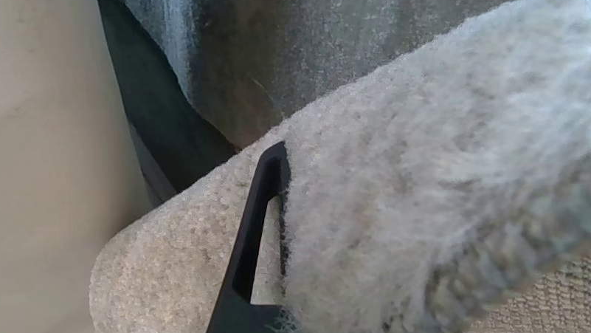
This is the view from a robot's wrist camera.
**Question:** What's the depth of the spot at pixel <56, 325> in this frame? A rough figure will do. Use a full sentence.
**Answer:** The picture puts the spot at pixel <56, 325> at a depth of 30 cm.

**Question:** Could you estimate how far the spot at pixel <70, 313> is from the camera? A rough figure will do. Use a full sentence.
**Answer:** The spot at pixel <70, 313> has a depth from the camera of 30 cm.

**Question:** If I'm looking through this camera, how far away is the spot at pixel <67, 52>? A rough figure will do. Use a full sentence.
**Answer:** The z-distance from the camera to the spot at pixel <67, 52> is 17 cm.

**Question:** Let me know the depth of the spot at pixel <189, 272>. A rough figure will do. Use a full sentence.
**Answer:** From the viewpoint of this photo, the spot at pixel <189, 272> is 16 cm away.

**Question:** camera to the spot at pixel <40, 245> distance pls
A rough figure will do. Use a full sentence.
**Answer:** In camera coordinates, the spot at pixel <40, 245> has a depth of 24 cm.

